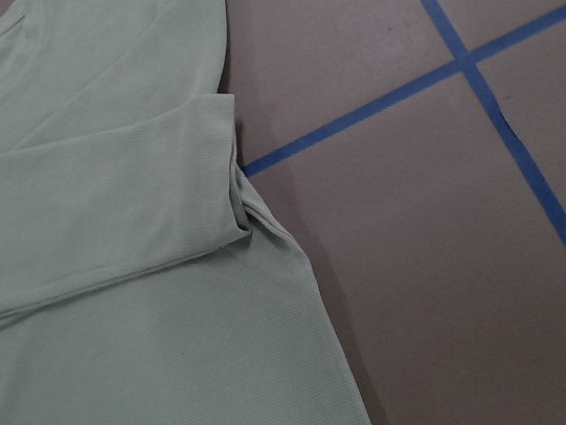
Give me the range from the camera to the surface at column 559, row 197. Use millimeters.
About 295 mm
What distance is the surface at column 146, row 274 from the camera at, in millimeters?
About 377 mm
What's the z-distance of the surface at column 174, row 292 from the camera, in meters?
About 0.365 m
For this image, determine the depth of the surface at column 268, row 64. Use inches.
About 15.1 in
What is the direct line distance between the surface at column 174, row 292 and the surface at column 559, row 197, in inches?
About 10.6 in
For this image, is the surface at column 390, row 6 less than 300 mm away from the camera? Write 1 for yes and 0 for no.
0
